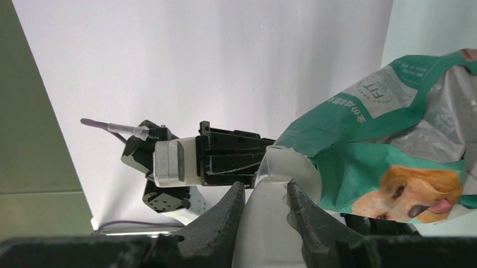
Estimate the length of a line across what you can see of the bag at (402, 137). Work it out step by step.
Physical size ≈ 18.1 cm
Edges: (402, 57), (402, 221)
Apparent size = 221 − 57 = 164 px
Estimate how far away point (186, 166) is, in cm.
34.8
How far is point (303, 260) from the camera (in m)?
0.076
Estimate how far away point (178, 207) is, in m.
0.464
